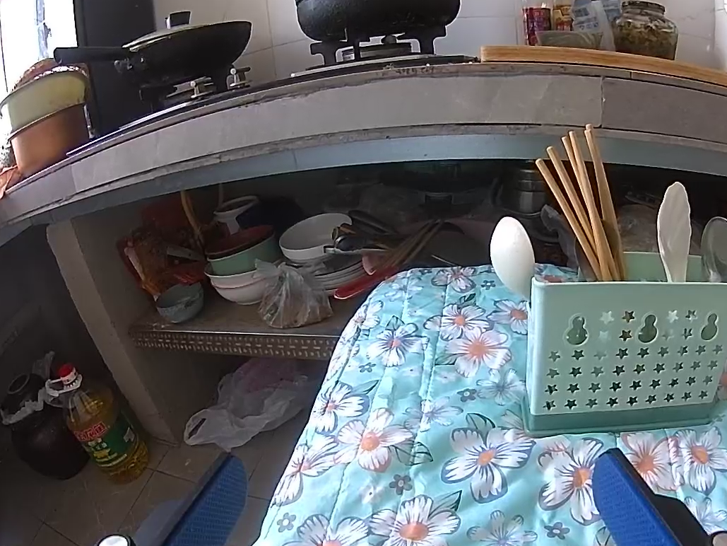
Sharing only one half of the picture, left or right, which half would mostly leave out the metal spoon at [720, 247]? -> left
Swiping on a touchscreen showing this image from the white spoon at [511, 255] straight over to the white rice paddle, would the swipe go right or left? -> right
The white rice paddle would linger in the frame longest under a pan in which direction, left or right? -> right
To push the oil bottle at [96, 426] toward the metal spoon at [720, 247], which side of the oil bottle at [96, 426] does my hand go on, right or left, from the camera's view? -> left
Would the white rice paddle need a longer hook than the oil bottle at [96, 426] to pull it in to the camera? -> no
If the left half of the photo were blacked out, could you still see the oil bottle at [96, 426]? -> no
